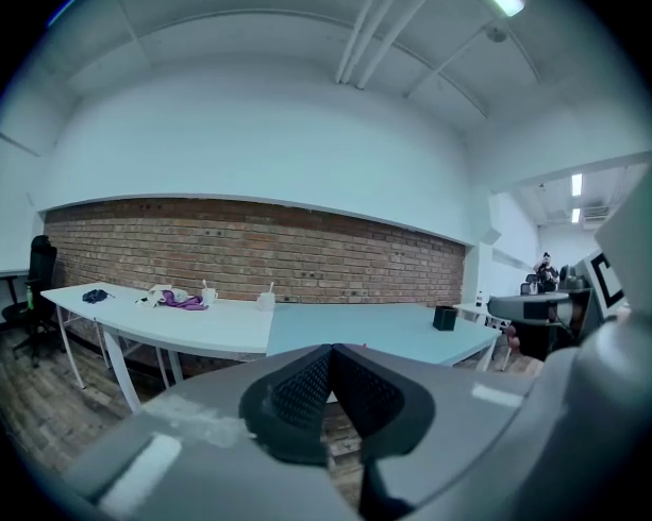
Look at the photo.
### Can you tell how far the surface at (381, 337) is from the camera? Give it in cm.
61.8 centimeters

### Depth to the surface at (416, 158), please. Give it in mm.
1205 millimeters

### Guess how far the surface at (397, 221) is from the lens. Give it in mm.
1135 millimeters

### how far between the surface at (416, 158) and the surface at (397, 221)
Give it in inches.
27.3 inches

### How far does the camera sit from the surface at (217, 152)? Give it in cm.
79.0 centimeters

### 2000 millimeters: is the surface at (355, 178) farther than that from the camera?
no

